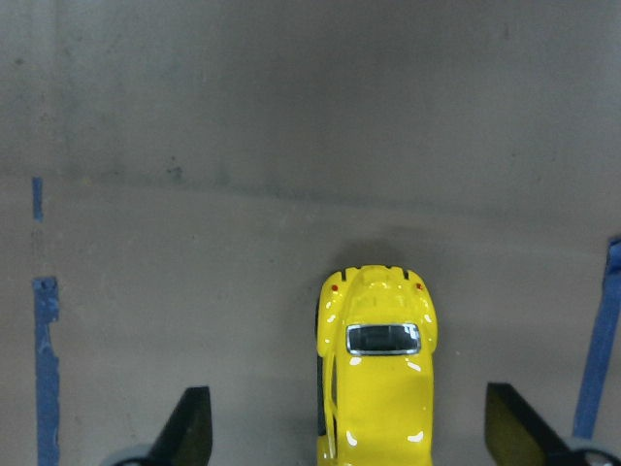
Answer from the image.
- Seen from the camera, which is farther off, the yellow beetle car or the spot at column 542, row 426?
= yellow beetle car
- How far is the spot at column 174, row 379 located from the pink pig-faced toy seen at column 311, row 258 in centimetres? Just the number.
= not in view
